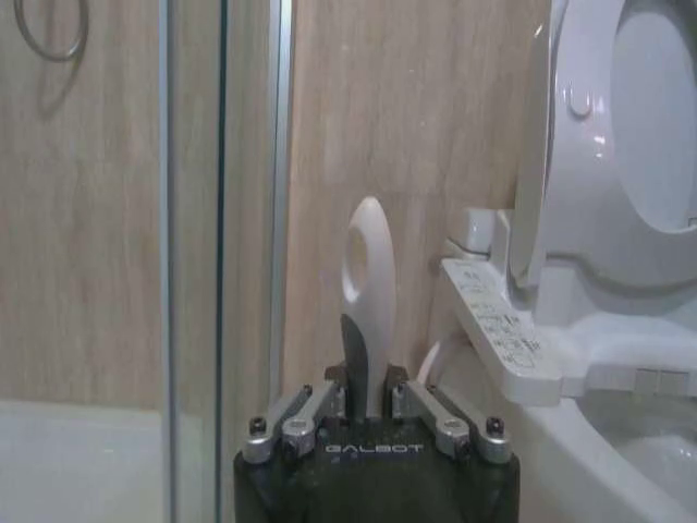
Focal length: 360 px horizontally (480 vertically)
proximity winner pixel 526,151 vs pixel 415,143 ... Pixel 526,151.
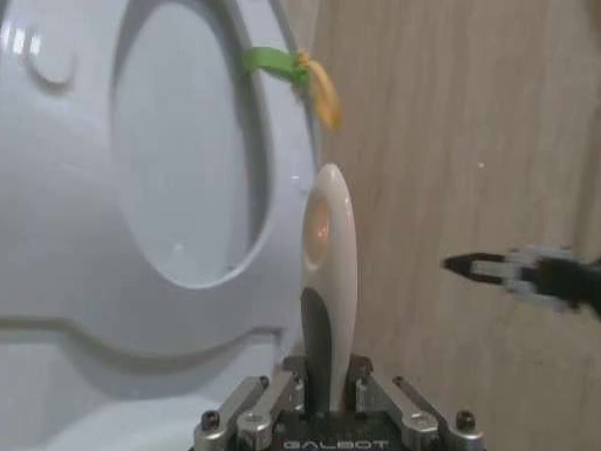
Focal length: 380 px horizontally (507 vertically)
proximity winner pixel 131,401 vs the raised toilet lid at 109,197 ... The raised toilet lid at 109,197.
